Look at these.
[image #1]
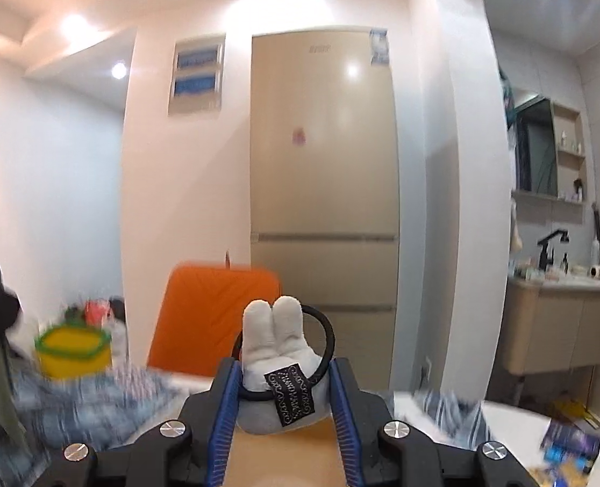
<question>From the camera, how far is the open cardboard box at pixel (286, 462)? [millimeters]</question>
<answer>330 mm</answer>
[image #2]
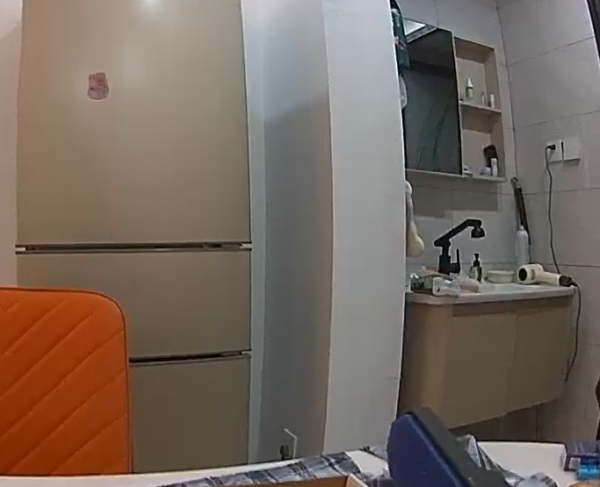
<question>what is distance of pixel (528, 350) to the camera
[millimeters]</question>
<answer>1742 mm</answer>
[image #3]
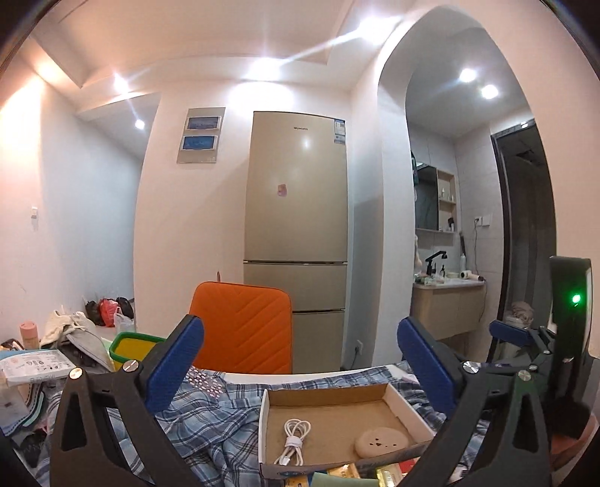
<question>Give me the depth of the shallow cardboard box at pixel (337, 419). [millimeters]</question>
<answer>321 mm</answer>
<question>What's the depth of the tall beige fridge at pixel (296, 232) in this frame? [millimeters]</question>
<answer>1129 mm</answer>
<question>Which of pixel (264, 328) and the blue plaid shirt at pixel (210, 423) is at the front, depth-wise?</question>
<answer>the blue plaid shirt at pixel (210, 423)</answer>
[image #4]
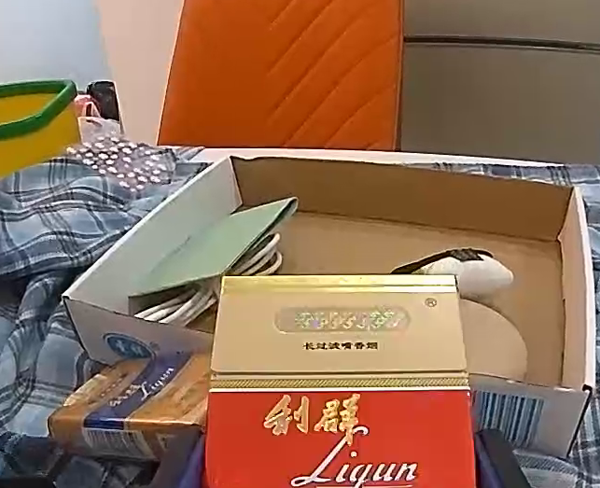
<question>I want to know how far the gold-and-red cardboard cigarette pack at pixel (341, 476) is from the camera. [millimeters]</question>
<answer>104 mm</answer>
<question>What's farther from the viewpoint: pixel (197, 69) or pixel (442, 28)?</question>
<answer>pixel (442, 28)</answer>
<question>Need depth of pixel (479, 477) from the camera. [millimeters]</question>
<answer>102 mm</answer>
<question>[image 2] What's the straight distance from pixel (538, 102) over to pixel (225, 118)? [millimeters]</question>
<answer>1635 mm</answer>
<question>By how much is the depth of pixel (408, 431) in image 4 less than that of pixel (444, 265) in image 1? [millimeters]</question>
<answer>1214 mm</answer>
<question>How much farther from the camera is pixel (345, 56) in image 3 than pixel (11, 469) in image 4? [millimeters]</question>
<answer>1037 mm</answer>
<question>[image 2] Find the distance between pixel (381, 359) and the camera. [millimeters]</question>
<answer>1482 mm</answer>
